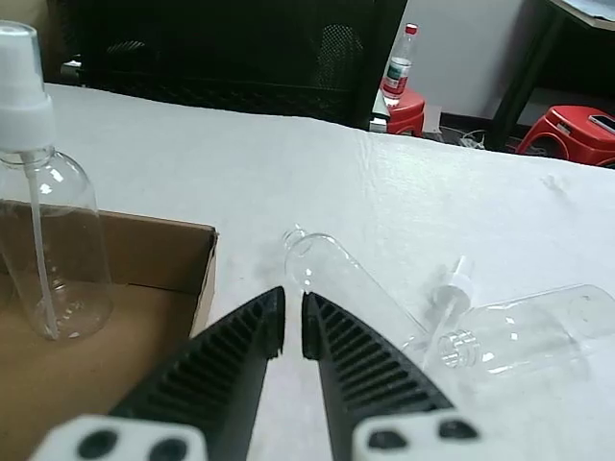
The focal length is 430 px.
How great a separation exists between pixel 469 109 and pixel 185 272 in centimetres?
199.7

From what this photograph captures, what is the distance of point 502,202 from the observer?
39.9cm

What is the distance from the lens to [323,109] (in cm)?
67.8

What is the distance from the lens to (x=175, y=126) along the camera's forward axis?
41.0cm

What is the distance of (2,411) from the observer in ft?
0.623

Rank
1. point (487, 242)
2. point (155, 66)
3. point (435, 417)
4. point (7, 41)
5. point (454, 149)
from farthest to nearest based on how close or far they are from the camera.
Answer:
1. point (155, 66)
2. point (454, 149)
3. point (487, 242)
4. point (7, 41)
5. point (435, 417)

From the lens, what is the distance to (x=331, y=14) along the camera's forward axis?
0.596 metres

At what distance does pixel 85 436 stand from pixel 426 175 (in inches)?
15.04

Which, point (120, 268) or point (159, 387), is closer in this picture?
point (159, 387)

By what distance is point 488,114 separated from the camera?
2.004 metres

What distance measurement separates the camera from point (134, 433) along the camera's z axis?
72 mm

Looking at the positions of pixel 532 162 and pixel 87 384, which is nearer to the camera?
pixel 87 384

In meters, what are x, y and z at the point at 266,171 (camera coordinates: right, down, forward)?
(-0.044, -0.052, 0.376)

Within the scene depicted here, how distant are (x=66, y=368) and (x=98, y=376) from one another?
1.6 centimetres

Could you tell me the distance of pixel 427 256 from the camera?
1.059ft

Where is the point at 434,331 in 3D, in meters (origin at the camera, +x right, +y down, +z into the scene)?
(0.073, 0.063, 0.269)

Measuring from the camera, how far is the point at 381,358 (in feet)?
0.335

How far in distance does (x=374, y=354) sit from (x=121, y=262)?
18.3cm

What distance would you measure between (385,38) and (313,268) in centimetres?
44.3

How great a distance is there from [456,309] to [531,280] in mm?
76

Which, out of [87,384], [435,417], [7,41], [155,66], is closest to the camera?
[435,417]

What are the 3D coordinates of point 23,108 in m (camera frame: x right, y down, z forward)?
(-0.104, -0.043, 0.153)

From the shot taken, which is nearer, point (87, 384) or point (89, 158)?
point (87, 384)
